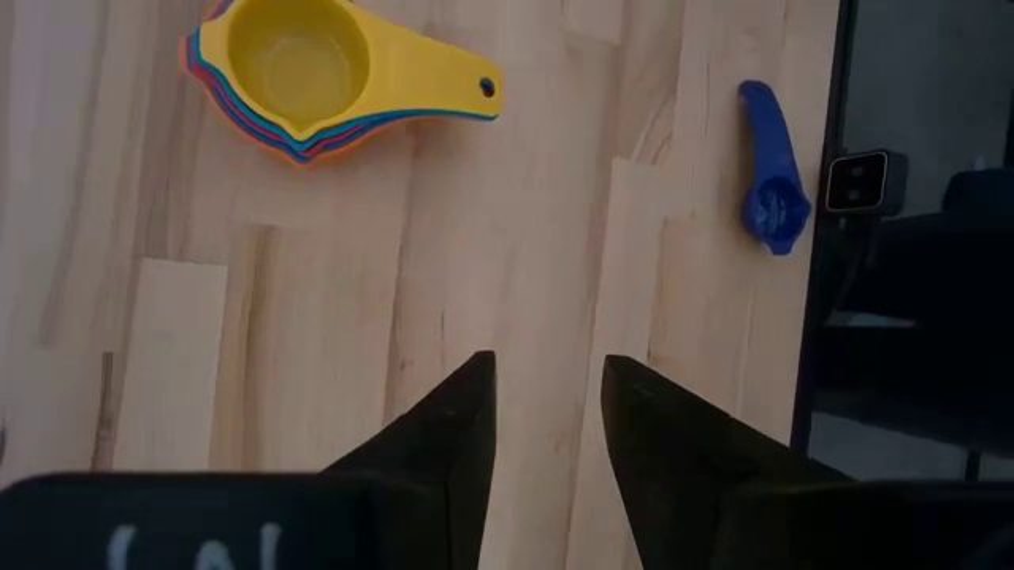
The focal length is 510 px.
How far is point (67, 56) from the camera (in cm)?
25.5
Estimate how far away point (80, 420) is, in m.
0.262
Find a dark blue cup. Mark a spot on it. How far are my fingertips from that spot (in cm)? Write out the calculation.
Where the fingertips would meet: pixel (557, 379), depth ≈ 11.0 cm
Dark blue cup: pixel (772, 165), depth ≈ 38.1 cm
Forward = object depth - fingertip depth = 38.1 - 11.0 = 27.1 cm
Right of the fingertips ≈ 18.6 cm
Down from the fingertips ≈ -11.2 cm
Straight-line distance = √(forward² + right² + down²) = √(27.1² + 18.6² + (-11.2)²) = 34.7 cm
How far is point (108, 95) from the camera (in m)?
0.261
